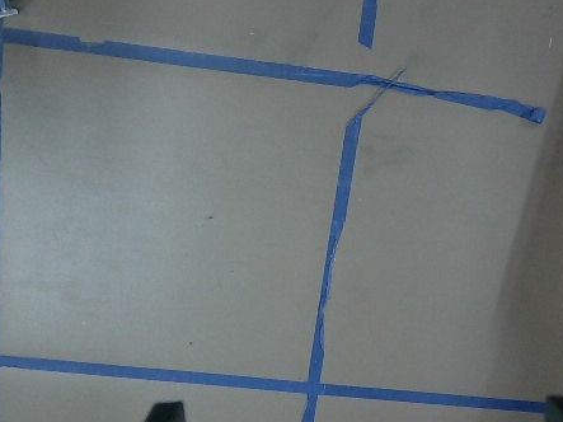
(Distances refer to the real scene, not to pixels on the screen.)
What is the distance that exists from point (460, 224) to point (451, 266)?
0.107 ft

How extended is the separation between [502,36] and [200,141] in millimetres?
220

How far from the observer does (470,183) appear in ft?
1.374

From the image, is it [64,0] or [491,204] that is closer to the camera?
[64,0]

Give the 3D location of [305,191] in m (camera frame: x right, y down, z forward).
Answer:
(0.017, -0.014, 0.420)

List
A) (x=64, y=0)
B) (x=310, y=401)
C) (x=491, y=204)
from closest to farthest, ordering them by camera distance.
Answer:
(x=64, y=0)
(x=491, y=204)
(x=310, y=401)

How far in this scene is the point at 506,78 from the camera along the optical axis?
1.314ft

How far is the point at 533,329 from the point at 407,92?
209 mm

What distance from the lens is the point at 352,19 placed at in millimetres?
391

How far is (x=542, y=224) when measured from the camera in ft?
1.398

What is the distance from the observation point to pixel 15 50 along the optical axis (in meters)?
0.397

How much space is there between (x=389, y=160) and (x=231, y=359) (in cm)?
19.0

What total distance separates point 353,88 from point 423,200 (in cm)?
9.5

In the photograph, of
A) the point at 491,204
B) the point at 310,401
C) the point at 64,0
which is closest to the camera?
the point at 64,0

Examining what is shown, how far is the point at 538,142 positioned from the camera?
0.411 m

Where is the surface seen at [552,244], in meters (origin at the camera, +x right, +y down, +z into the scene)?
(0.202, 0.025, 0.430)

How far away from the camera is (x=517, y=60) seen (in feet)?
1.304

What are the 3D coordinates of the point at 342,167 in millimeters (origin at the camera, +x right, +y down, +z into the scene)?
(43, -31, 416)

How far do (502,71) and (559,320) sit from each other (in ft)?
0.647

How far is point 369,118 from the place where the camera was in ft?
1.337

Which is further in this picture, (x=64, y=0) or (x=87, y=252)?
(x=87, y=252)

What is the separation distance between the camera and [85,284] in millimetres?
436

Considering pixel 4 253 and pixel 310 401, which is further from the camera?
pixel 310 401
